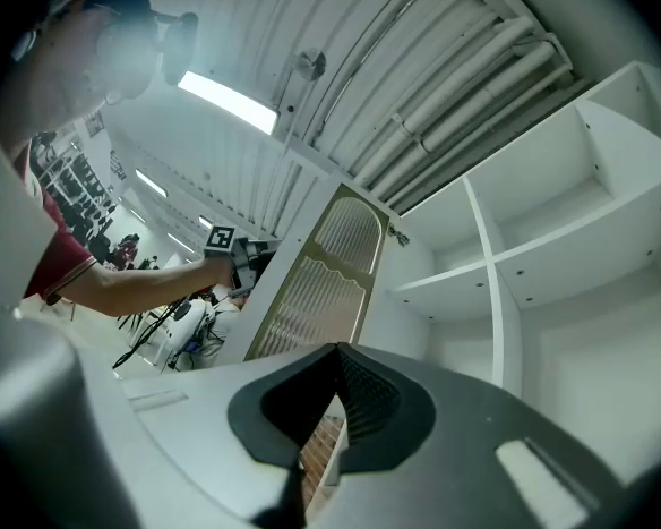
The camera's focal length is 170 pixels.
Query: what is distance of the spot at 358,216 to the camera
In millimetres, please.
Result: 514
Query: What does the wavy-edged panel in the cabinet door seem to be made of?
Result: It seems to be made of ribbed, see-through glass or plastic.
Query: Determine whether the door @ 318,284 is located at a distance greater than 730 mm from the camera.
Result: No
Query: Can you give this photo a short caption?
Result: Wrist view of an open white cabinet
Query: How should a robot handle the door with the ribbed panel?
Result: Hold its frame and swing it gently.
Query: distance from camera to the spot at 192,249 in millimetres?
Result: 4710
